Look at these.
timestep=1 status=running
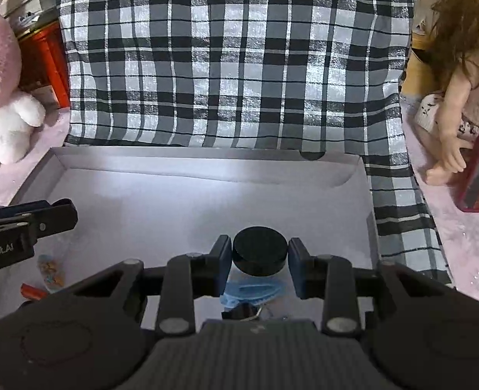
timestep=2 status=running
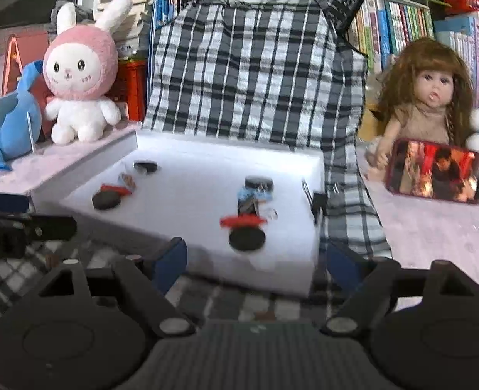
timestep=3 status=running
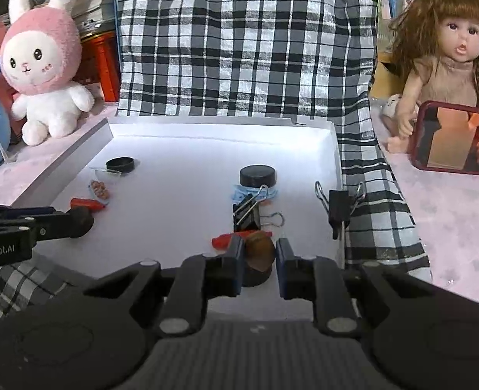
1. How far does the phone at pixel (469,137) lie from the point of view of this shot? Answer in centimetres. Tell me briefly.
The depth is 24.4 cm.
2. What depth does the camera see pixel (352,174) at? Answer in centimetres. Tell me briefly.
I'd say 28.0 cm.
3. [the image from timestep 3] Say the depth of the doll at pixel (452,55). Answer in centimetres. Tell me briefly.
24.7 cm or so.
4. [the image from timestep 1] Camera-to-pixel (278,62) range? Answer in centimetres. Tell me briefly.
25.9 cm from the camera.
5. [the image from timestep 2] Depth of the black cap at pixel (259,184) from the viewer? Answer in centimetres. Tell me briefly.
Maybe 33.4 cm.
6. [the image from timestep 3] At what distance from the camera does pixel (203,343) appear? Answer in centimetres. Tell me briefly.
Roughly 5.3 cm from the viewpoint.
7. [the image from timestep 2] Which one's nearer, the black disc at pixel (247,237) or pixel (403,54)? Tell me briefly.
I'd say the black disc at pixel (247,237).
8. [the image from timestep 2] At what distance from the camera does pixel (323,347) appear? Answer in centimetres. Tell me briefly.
Estimated at 5.0 cm.
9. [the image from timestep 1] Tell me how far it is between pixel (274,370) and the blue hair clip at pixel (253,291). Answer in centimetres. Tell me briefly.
Just about 12.4 cm.
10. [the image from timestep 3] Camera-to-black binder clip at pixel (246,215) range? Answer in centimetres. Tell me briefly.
Depth: 22.6 cm.
